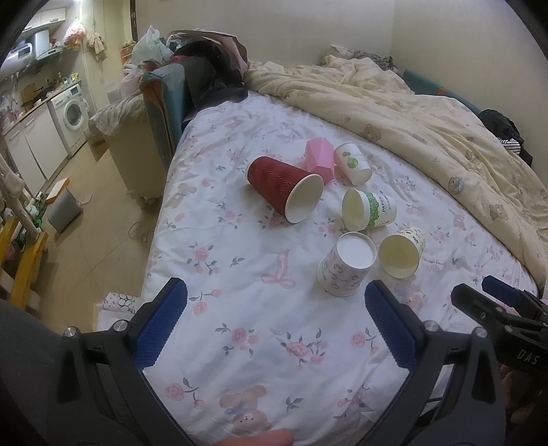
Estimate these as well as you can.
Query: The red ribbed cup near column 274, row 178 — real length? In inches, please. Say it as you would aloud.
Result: five inches
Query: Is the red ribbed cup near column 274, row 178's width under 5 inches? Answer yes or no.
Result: yes
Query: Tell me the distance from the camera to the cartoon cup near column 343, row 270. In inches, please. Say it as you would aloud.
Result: nine inches
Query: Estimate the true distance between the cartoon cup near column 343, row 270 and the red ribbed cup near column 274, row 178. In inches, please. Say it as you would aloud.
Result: seven inches
